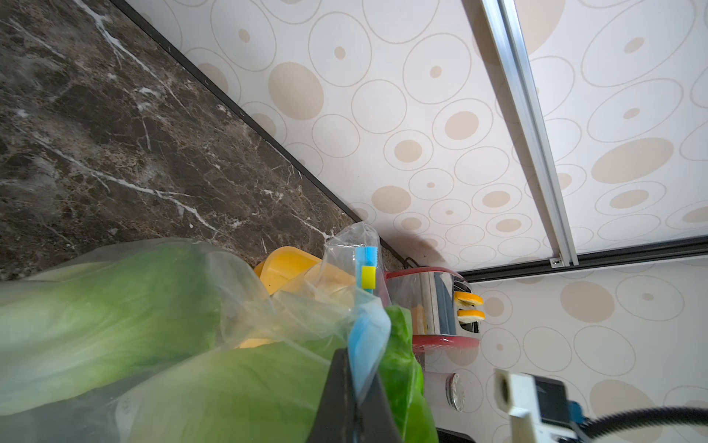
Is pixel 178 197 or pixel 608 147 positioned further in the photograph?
pixel 608 147

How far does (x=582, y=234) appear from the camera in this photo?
632 millimetres

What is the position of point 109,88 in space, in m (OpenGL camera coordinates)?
(-0.318, 0.164, -0.325)

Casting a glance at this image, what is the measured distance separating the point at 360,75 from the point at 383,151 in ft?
0.53

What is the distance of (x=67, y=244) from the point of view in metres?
0.26

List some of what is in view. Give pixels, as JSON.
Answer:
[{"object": "clear zipper bag", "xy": [368, 337]}]

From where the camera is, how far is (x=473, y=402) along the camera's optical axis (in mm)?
700

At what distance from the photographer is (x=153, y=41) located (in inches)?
15.05

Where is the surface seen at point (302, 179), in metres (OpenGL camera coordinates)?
(-0.109, 0.086, -0.559)

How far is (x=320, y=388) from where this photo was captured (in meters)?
0.14

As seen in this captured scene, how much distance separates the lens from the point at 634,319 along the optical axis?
23.08 inches

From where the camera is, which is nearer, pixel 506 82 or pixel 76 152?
pixel 76 152

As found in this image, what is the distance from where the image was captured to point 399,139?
0.52m

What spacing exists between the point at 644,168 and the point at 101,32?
915 mm

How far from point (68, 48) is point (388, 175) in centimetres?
53.5

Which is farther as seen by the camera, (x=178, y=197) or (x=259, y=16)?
(x=259, y=16)

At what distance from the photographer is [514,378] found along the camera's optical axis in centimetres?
21.8

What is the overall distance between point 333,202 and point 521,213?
18.41 inches
